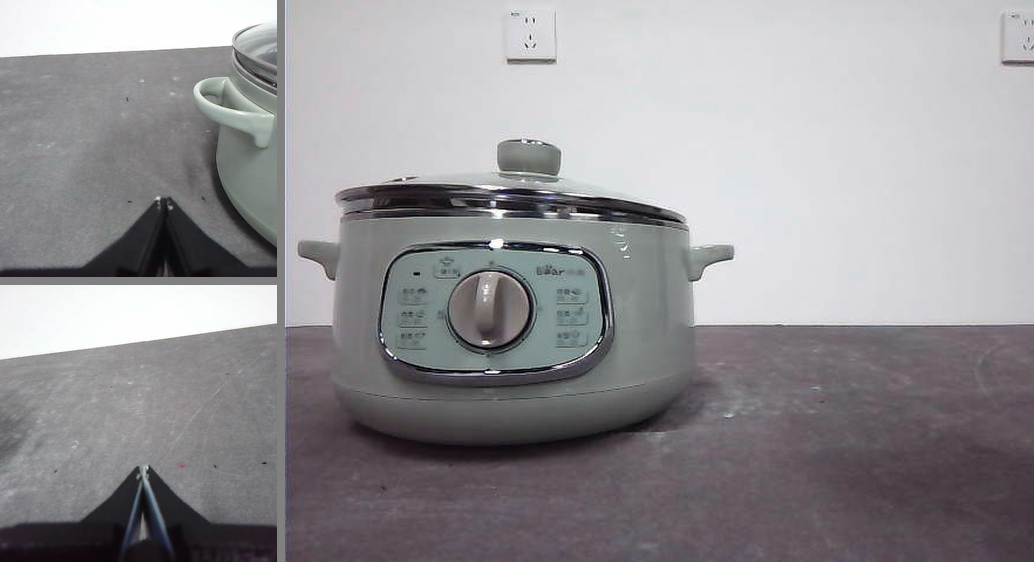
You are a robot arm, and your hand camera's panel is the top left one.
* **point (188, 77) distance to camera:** 58.3 cm.
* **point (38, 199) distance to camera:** 32.2 cm.
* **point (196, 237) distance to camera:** 9.2 cm.
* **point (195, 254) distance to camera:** 8.2 cm.
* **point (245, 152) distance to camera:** 22.5 cm.
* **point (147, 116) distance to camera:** 46.1 cm.
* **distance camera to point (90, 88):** 56.5 cm.
